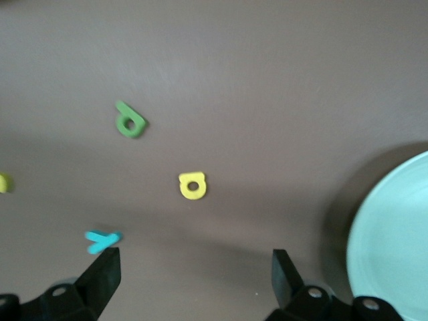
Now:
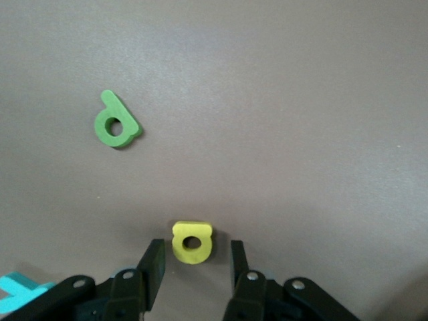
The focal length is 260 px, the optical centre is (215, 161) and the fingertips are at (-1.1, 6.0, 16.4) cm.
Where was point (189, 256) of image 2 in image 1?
[193, 194]
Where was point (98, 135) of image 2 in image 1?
[119, 130]
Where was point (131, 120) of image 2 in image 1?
[138, 117]
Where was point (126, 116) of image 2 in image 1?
[134, 115]
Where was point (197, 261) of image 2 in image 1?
[198, 196]
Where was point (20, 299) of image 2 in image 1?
[102, 243]
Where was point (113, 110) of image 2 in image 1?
[125, 113]
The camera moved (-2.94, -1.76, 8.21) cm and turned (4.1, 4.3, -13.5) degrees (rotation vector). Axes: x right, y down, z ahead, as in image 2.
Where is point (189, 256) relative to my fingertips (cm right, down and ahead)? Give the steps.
Same point in image 1: (193, 194)
Lens distortion: small
Corrected for the turn = (193, 194) rotated by (-4.1, -4.3, 13.5) degrees = (164, 205)
Parallax in y = 205 - 256 = -51 px
Pixels from centre = 205 - 161 = 44 px
Depth = (focal length * move down - pixels from centre * move ahead) / parallax = (260 * (-1.76) - 44 * 8.21) / (-51) = (-457.6 - 361.24) / (-51) = -818.84 / (-51) = 16.1 cm
Right of the camera = (x - centre x) * depth / focal length = (189 - 215) * 16.1 / 260 = -1.6 cm
Down from the camera = (y - centre y) * depth / focal length = (256 - 161) * 16.1 / 260 = 5.9 cm
From the fingertips = (right, down, depth) - fingertips = (-1.6, 5.9, 16.1) - (-1.1, 6.0, 16.4) = (-0.5, -0.1, -0.3) cm
Between the fingers? yes
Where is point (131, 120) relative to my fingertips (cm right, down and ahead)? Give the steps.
Same point in image 1: (138, 117)
Lens distortion: small
Corrected for the turn = (138, 117) rotated by (-4.1, -4.3, 13.5) degrees = (128, 116)
Parallax in y = 116 - 120 = -4 px, too small to triangulate
Depth ~ 15.5 cm
Right of the camera = (x - centre x) * depth / focal length = (131 - 215) * 15.5 / 260 = -5.0 cm
Down from the camera = (y - centre y) * depth / focal length = (120 - 161) * 15.5 / 260 = -2.4 cm
From the fingertips = (right, down, depth) - fingertips = (-5.0, -2.4, 15.5) - (-1.1, 6.0, 16.4) = (-3.9, -8.4, -0.9) cm
Between the fingers? no
